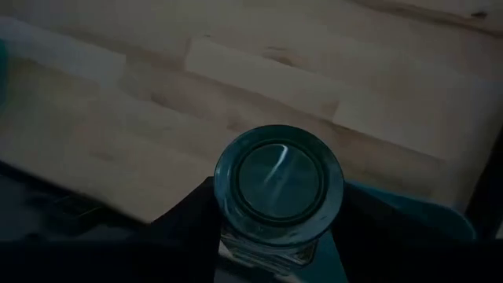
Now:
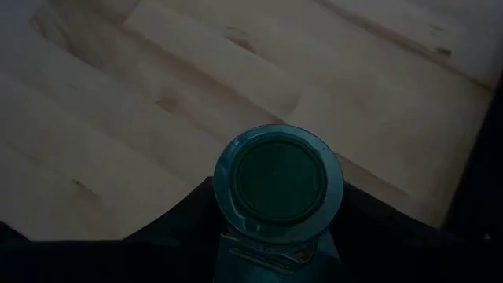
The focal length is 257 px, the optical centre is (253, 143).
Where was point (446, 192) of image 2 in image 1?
[482, 154]
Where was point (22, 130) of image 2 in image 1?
[143, 167]
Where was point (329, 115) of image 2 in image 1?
[368, 108]
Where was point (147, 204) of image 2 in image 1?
hidden
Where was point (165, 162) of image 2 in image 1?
hidden
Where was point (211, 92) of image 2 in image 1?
[266, 109]
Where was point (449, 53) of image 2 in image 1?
[484, 16]
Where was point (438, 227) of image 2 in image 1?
[474, 184]
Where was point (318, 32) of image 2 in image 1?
[348, 30]
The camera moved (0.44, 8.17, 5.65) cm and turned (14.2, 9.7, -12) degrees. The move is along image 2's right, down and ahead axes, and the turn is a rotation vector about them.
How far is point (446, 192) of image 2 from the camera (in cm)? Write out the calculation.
Same point in image 1: (482, 154)
Lens distortion: small
Corrected for the turn = (482, 154) rotated by (-14.2, -9.7, 12) degrees = (412, 255)
Parallax in y = 255 − 192 = 63 px
Pixels from centre = 255 − 143 = 112 px
Depth = (focal length × move down − pixels from centre × move ahead) / parallax = (257 × 8.17 − 112 × 5.65) / 63 = (2099.69 − 632.8) / 63 = 1466.89 / 63 = 23.3 cm
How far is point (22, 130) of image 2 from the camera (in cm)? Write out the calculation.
Same point in image 1: (143, 167)
Lens distortion: small
Corrected for the turn = (143, 167) rotated by (-14.2, -9.7, 12) degrees = (70, 207)
Parallax in y = 207 − 130 = 77 px
Pixels from centre = 207 − 143 = 64 px
Depth = (focal length × move down − pixels from centre × move ahead) / parallax = (257 × 8.17 − 64 × 5.65) / 77 = (2099.69 − 361.6) / 77 = 1738.09 / 77 = 22.6 cm
